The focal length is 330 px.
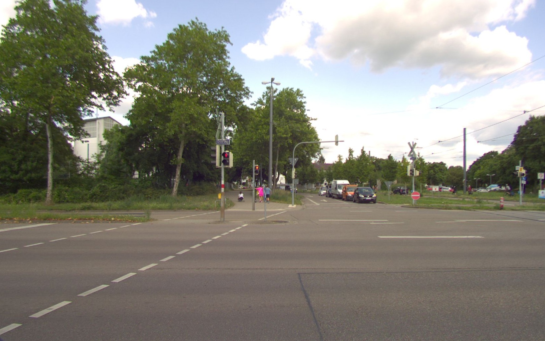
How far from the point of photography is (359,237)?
368 inches

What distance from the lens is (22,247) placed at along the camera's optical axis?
25.0ft

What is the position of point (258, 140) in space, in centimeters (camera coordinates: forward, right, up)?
(3755, -153, 332)

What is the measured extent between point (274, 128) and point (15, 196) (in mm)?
25119

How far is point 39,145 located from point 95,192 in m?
9.88

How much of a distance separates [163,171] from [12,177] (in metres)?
12.6

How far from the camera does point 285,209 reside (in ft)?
77.6

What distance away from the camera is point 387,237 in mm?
9388

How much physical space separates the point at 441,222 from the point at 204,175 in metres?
29.1

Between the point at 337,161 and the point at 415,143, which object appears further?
the point at 337,161

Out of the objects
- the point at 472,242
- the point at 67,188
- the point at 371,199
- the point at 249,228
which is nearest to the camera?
the point at 472,242

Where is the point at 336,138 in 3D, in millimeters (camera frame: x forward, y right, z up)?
(28322, 5428, 2575)

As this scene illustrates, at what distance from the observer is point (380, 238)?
30.1 ft

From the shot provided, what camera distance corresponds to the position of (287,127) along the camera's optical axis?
3638 cm

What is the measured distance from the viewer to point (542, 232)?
10312 millimetres

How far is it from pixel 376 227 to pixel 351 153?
4294 cm

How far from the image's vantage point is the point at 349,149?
2111 inches

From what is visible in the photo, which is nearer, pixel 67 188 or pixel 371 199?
pixel 67 188

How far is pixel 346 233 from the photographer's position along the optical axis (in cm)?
1012

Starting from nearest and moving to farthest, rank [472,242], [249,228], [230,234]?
1. [472,242]
2. [230,234]
3. [249,228]

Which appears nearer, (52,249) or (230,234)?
(52,249)

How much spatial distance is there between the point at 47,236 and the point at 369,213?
51.8ft

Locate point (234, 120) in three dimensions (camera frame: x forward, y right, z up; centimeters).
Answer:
(2669, -308, 388)
